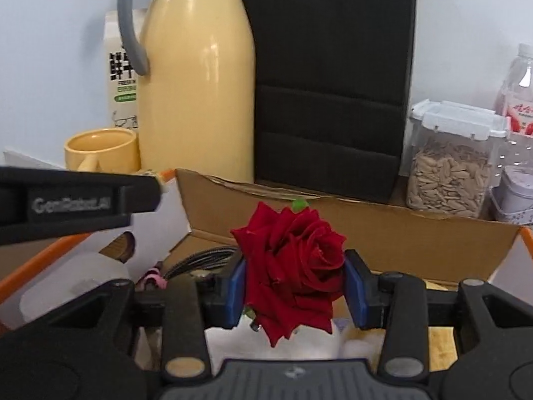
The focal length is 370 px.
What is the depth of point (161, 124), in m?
0.374
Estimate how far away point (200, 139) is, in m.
0.382
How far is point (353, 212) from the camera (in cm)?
30.9
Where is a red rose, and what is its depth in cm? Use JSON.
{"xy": [294, 252], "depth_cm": 12.7}
